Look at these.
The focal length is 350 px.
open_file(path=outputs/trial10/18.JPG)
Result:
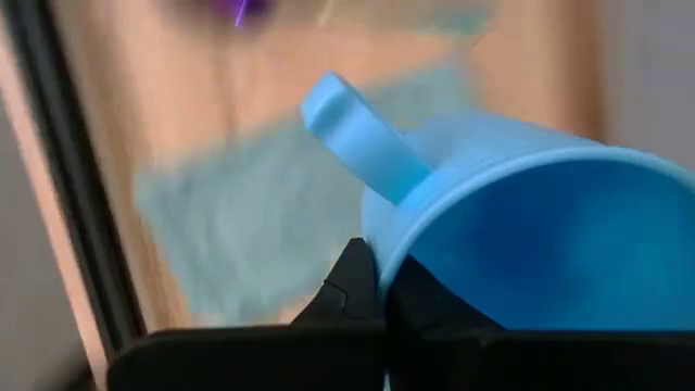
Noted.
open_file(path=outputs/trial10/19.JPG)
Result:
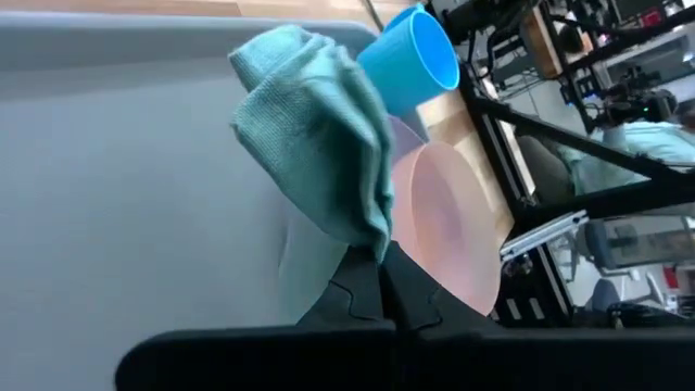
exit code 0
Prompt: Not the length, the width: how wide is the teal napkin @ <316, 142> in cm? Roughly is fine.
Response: 4cm

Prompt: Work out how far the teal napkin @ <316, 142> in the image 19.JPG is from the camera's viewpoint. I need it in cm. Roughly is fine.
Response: 10cm

